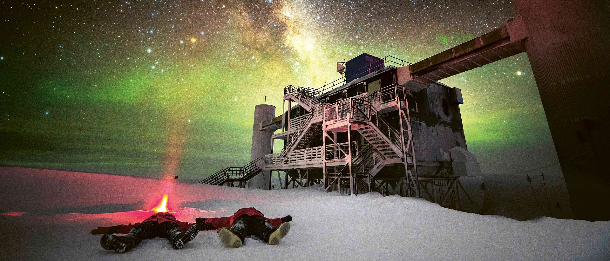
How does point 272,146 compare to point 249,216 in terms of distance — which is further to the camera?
point 272,146

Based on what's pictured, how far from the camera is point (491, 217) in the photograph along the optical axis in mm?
6434

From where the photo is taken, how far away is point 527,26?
391 inches

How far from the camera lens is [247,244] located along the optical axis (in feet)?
13.8

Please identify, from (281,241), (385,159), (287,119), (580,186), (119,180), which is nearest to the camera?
(281,241)

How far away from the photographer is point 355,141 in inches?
636

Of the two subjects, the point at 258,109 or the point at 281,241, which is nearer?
the point at 281,241

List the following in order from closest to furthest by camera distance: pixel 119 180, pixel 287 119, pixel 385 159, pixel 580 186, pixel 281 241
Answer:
pixel 281 241
pixel 580 186
pixel 119 180
pixel 385 159
pixel 287 119

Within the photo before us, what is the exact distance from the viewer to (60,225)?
455 centimetres

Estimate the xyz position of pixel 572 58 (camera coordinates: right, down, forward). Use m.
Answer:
(9.81, -2.65, 8.41)

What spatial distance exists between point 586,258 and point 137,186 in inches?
513

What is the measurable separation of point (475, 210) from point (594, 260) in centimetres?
1875

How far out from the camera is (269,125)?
28484 millimetres

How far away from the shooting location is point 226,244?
404cm

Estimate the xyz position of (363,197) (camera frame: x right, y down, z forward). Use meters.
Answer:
(2.84, 3.23, 11.13)

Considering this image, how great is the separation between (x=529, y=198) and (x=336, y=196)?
105 feet

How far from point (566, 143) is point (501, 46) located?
5.44 m

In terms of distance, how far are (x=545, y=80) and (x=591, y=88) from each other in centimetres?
130

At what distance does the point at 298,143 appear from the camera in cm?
2095

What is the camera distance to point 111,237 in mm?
3385

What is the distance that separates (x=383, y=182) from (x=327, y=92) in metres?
11.0

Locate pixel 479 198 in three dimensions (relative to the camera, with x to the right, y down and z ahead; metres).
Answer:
(16.28, 6.35, 21.47)

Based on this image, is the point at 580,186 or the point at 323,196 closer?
the point at 580,186
